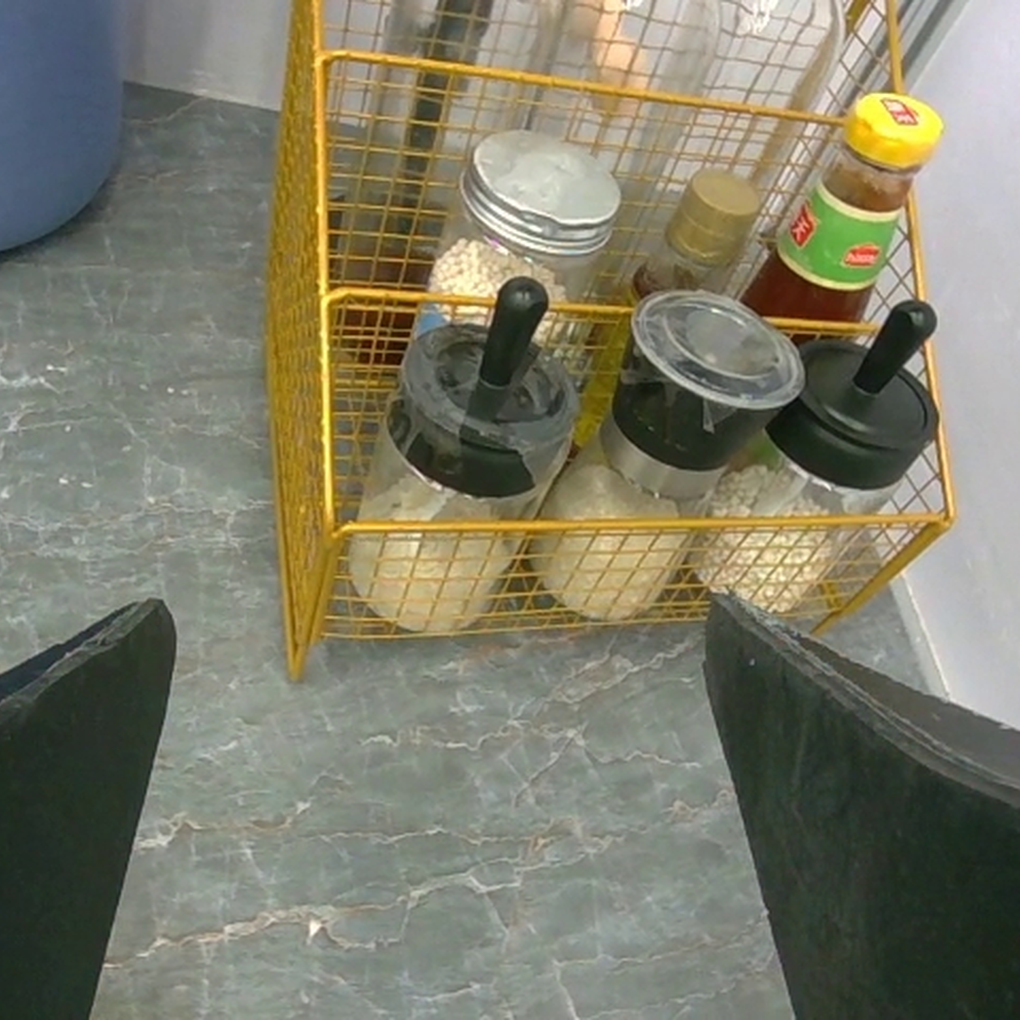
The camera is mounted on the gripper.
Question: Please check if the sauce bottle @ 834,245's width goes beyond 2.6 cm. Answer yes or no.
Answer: yes

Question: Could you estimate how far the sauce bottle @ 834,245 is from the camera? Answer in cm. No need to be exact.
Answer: The sauce bottle @ 834,245 appears at a camera distance of 36 cm.

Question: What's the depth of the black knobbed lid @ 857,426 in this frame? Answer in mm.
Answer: The distance from the camera to the black knobbed lid @ 857,426 is 344 mm.

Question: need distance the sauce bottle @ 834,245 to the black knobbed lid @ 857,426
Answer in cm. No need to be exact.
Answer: The estimated distance from the black knobbed lid @ 857,426 to the sauce bottle @ 834,245 is 7 cm.

